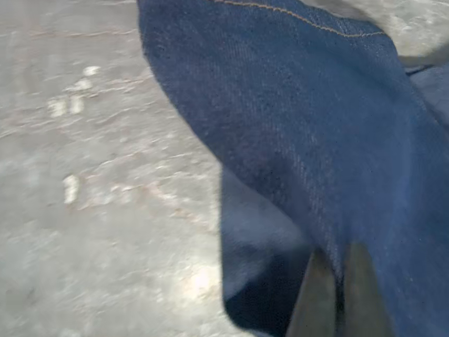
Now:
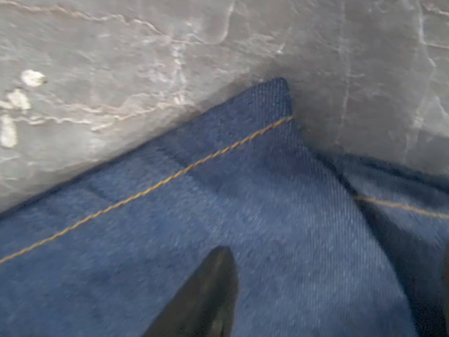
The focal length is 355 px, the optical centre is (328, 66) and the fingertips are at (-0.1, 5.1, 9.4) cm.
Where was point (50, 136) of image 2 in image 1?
[101, 101]
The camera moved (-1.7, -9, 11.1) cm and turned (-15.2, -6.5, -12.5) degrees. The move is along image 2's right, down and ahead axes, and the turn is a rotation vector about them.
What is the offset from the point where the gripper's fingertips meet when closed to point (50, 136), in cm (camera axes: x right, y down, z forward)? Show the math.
In image 1: (101, 101)
Lens distortion: small
Without the rotation = (101, 101) rotated by (15.2, 6.5, 12.5) degrees = (157, -37)
Shift in y = -37 - 136 = -173 px
Pixels from centre = -37 - 66 = -103 px
Depth = (focal length × move down - pixels from centre × move ahead) / shift = (355 × (-9) - (-103) × 11.1) / (-173) = (-3195 - (-1143.3)) / (-173) = -2051.7 / (-173) = 11.9 cm
Right of the camera ≈ -9.4 cm
Down from the camera ≈ 2.2 cm
From the fingertips = (right, down, depth) - fingertips = (-9.4, 2.2, 11.9) - (-0.1, 5.1, 9.4) = (-9.3, -2.9, 2.5) cm
If I closed now, would that point be between the fingertips? no
